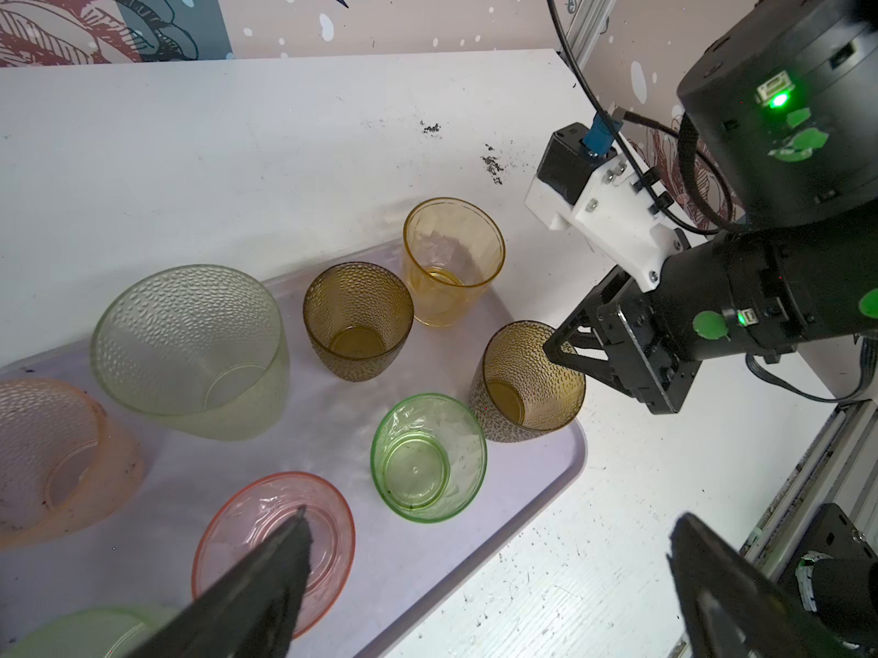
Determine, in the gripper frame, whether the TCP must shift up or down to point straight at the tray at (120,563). down
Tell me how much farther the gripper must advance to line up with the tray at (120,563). 80 mm
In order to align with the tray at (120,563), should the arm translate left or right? left
